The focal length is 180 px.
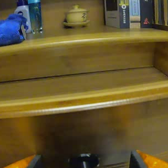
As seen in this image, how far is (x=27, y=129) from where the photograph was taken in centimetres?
13.6

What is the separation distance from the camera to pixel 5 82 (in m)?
0.462

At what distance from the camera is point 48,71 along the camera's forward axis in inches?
18.36

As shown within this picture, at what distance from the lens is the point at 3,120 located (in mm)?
130

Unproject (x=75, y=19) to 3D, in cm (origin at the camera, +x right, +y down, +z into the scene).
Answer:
(-2.6, -24.0, 55.4)

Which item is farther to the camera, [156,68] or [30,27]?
[30,27]

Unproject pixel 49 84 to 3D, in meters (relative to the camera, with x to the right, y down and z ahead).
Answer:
(-0.083, 0.001, 0.430)

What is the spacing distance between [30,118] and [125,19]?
1.489ft

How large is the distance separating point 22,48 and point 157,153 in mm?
290

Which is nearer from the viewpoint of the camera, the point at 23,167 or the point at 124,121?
the point at 23,167

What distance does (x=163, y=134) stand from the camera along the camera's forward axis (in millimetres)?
164

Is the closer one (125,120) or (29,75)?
(125,120)

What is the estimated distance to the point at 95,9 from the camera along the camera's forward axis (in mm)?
636

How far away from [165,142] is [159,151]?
1.7cm

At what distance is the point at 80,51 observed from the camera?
0.451 meters

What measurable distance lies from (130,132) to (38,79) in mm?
352

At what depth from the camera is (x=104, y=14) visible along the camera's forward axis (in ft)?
2.128

